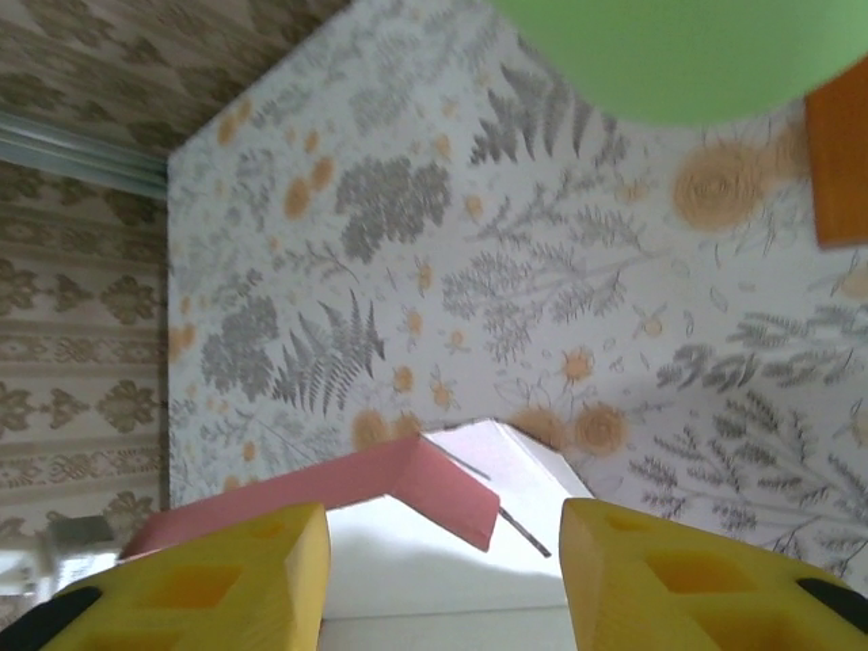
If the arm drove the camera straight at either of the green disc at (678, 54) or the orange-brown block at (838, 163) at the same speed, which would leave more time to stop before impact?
the orange-brown block
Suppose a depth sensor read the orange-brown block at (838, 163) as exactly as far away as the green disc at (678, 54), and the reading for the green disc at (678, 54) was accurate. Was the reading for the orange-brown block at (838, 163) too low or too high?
too low
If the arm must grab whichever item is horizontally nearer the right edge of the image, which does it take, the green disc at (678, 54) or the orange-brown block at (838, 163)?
the orange-brown block
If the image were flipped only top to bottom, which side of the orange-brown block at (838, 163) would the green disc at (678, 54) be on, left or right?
left
